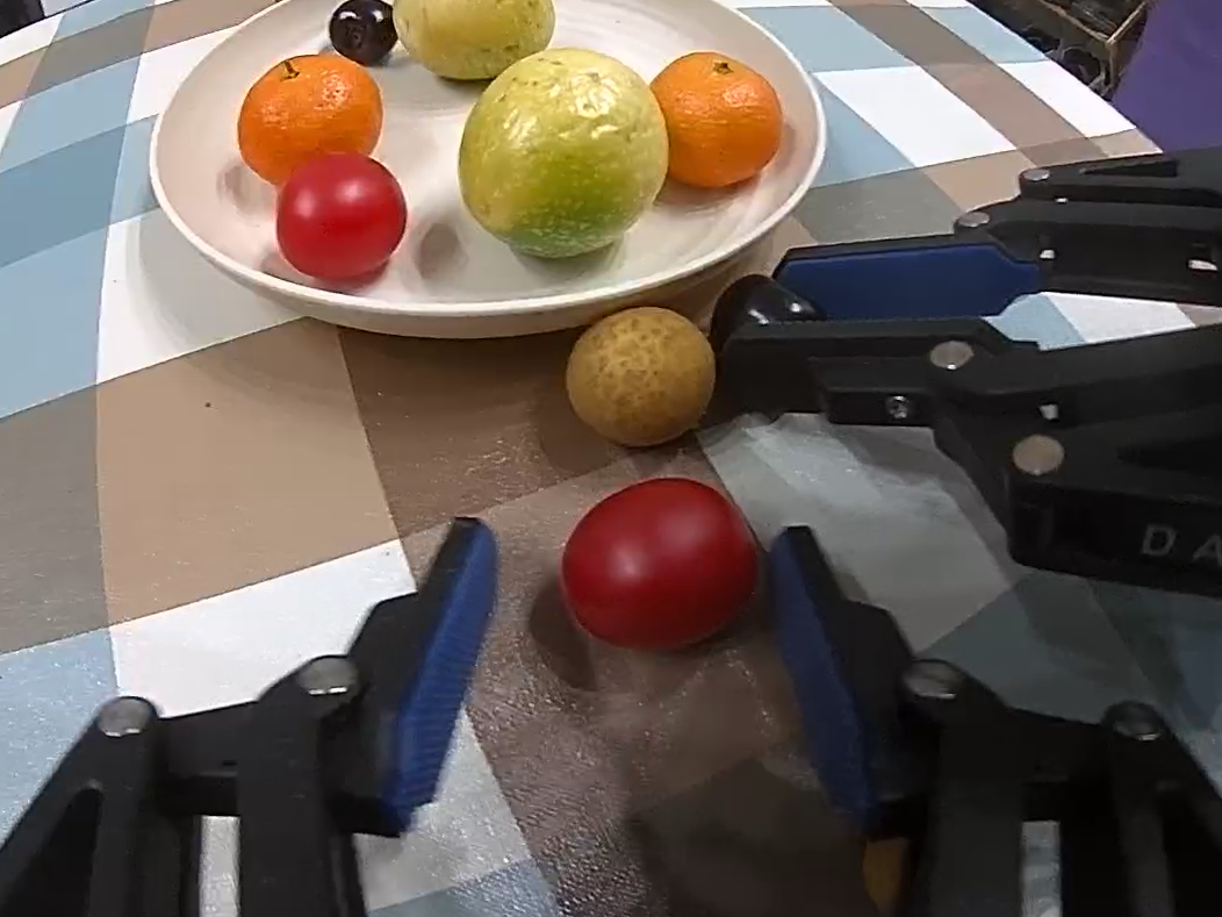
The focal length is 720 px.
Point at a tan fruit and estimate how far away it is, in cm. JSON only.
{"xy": [640, 374], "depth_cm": 13.3}
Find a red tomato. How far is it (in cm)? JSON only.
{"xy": [660, 563], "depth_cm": 10.6}
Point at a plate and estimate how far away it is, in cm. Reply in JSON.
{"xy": [453, 279], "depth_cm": 17.1}
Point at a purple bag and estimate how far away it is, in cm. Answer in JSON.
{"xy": [1195, 85], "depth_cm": 97.7}
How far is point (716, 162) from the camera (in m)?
0.184
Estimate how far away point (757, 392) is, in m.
0.142
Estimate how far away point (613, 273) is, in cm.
17.7
